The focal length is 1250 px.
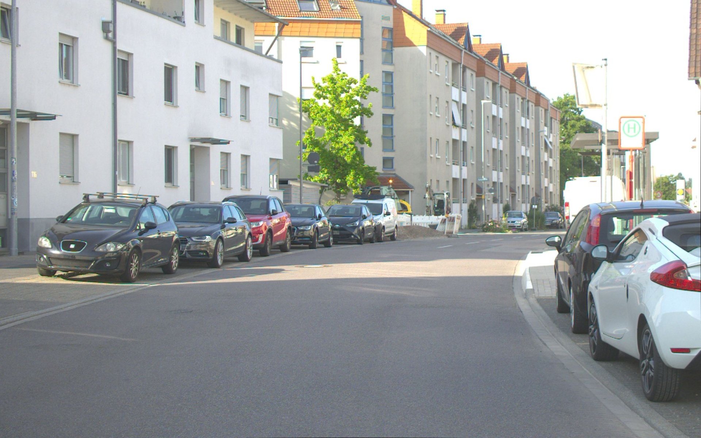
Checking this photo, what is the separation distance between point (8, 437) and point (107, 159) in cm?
2935

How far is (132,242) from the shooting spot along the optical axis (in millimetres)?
22109

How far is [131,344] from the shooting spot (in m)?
12.8

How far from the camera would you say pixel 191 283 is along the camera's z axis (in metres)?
21.9

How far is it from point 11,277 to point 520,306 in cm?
918

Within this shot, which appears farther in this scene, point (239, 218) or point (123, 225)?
point (239, 218)

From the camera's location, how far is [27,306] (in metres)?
17.3

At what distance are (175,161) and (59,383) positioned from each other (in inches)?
1261

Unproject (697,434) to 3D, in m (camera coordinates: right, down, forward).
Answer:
(2.28, 1.42, 8.17)

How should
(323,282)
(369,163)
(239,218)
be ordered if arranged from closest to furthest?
(323,282)
(239,218)
(369,163)

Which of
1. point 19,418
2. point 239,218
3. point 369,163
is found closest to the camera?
point 19,418

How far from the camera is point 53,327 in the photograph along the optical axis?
14526 mm

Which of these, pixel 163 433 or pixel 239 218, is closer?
pixel 163 433

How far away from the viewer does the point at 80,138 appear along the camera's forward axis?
116 ft

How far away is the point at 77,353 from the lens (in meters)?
12.3

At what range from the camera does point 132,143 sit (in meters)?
38.9

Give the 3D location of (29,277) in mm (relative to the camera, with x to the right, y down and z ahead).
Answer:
(-5574, 1092, 21886)

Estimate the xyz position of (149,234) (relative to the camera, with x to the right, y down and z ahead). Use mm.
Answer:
(-3606, 354, 22692)

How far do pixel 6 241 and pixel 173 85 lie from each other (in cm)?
1056

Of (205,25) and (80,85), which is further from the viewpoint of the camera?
(205,25)

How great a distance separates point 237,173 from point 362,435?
133 ft

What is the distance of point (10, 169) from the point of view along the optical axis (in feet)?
107

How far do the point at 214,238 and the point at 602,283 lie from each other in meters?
16.2
